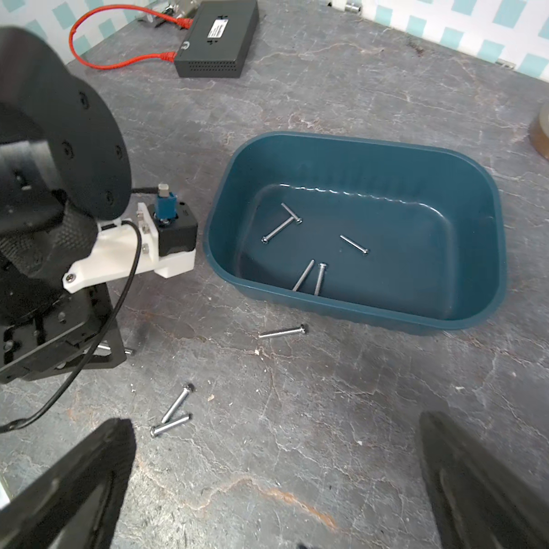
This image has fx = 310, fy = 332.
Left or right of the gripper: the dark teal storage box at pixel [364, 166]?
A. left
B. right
B. right
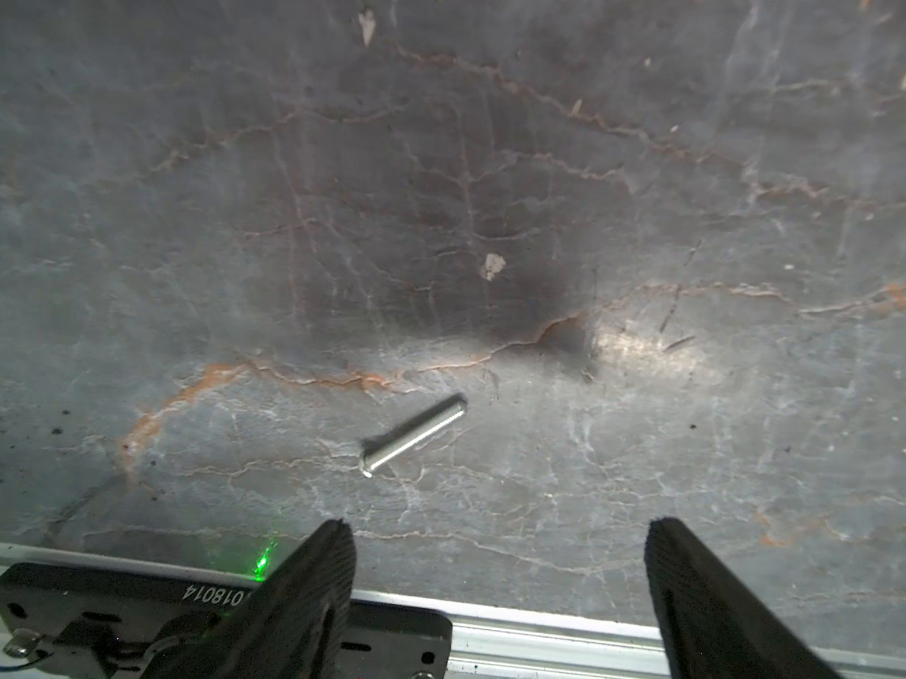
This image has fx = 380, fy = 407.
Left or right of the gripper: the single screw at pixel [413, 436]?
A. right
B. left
B. left
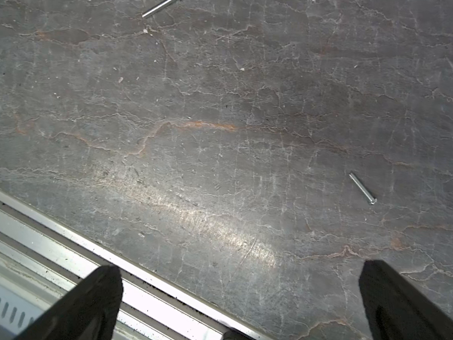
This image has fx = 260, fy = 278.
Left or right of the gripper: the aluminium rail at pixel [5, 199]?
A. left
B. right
A. left
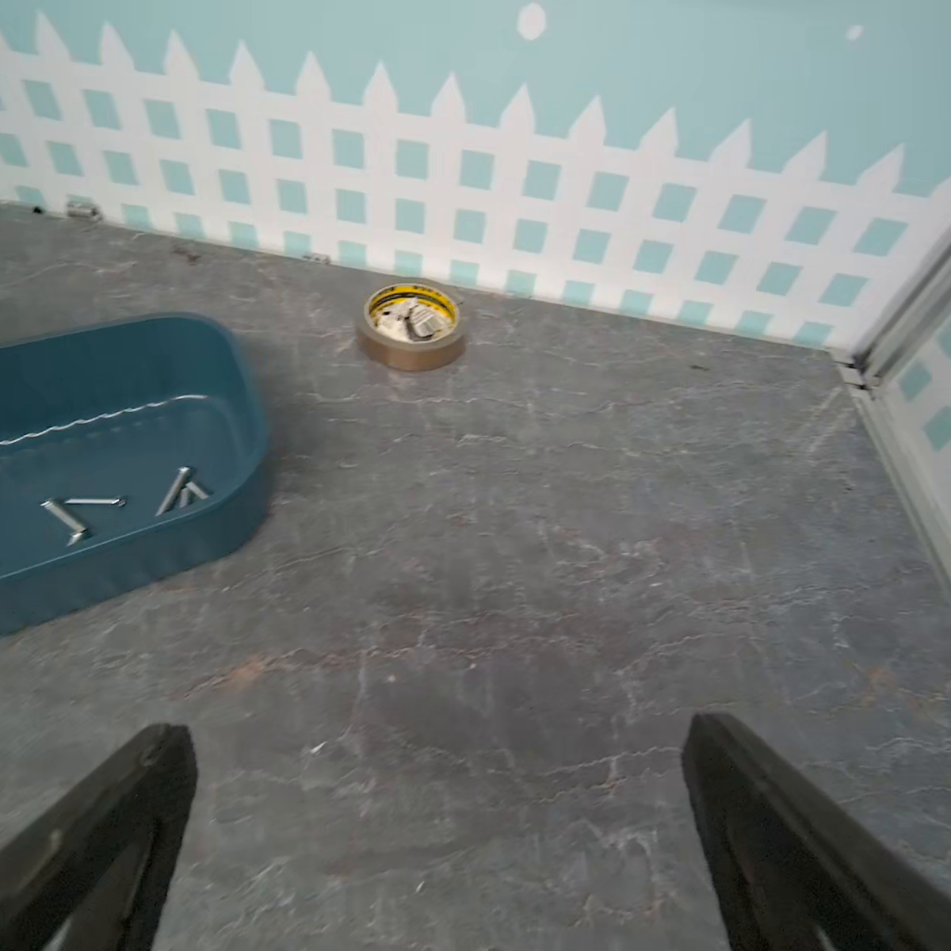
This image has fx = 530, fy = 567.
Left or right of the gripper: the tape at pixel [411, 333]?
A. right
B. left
B. left
